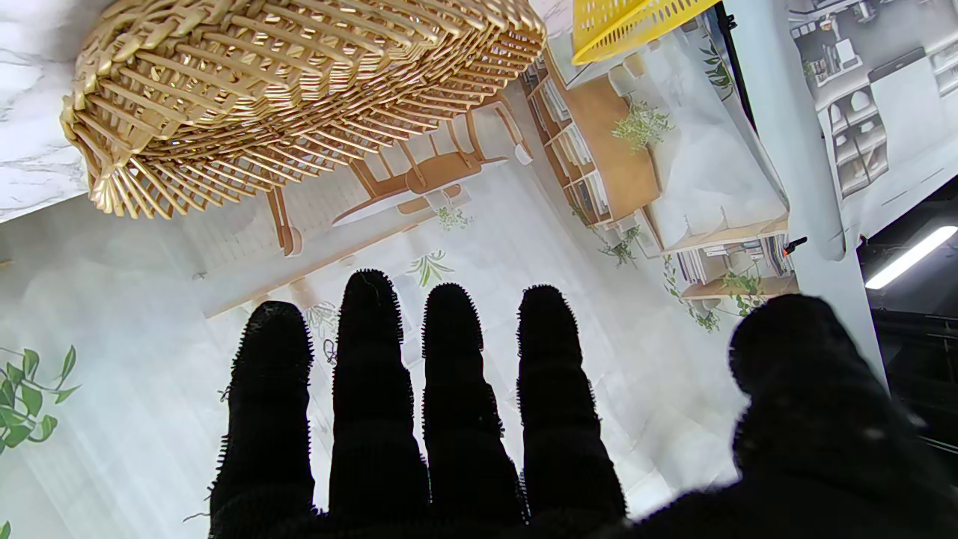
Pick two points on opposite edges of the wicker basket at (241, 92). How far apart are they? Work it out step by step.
Physical size ≈ 29.5 cm
Opposite edges: (64, 109), (468, 109)
Size in pixels = 468 − 64 = 404 px
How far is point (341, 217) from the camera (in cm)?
70.1
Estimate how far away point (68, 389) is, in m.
0.532
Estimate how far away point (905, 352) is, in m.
2.257
